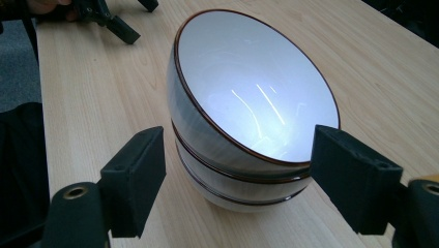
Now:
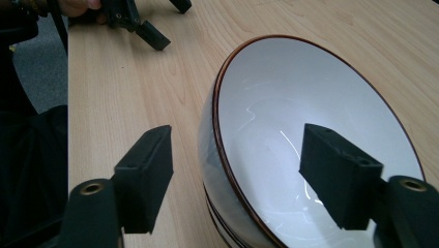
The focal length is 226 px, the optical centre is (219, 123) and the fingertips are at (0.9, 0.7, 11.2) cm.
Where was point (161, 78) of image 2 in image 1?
[132, 67]
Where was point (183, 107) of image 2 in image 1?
[155, 92]
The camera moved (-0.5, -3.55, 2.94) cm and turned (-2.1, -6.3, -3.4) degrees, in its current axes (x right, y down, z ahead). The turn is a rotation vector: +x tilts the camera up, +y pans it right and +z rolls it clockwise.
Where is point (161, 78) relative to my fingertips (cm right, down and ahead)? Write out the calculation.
Same point in image 1: (132, 67)
Lens distortion: small
Corrected for the turn = (132, 67) rotated by (2.1, 6.3, 3.4) degrees = (162, 56)
Parallax in y = 56 − 78 = -22 px
Pixels from centre = 56 − 123 = -67 px
Depth = (focal length × move down − pixels from centre × move ahead) / parallax = (226 × (-3.55) − (-67) × 2.94) / (-22) = (-802.3 − (-196.98)) / (-22) = -605.32 / (-22) = 27.5 cm
Right of the camera = (x − centre x) × depth / focal length = (161 − 219) × 27.5 / 226 = -7.1 cm
Down from the camera = (y − centre y) × depth / focal length = (78 − 123) × 27.5 / 226 = -5.5 cm
Offset = (right, down, depth) − fingertips = (-7.1, -5.5, 27.5) − (0.9, 0.7, 11.2) = (-8.0, -6.2, 16.3) cm
If I closed now, would that point be between the fingertips? no
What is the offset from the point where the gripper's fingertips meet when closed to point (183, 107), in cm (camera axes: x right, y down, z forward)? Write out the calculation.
Same point in image 1: (155, 92)
Lens distortion: small
Corrected for the turn = (155, 92) rotated by (2.1, 6.3, 3.4) degrees = (183, 81)
Parallax in y = 81 − 107 = -26 px
Pixels from centre = 81 − 123 = -42 px
Depth = (focal length × move down − pixels from centre × move ahead) / parallax = (226 × (-3.55) − (-42) × 2.94) / (-26) = (-802.3 − (-123.48)) / (-26) = -678.82 / (-26) = 26.1 cm
Right of the camera = (x − centre x) × depth / focal length = (183 − 219) × 26.1 / 226 = -4.2 cm
Down from the camera = (y − centre y) × depth / focal length = (107 − 123) × 26.1 / 226 = -1.8 cm
Offset = (right, down, depth) − fingertips = (-4.2, -1.8, 26.1) − (0.9, 0.7, 11.2) = (-5.1, -2.5, 14.9) cm
If I closed now, would that point be between the fingertips? no
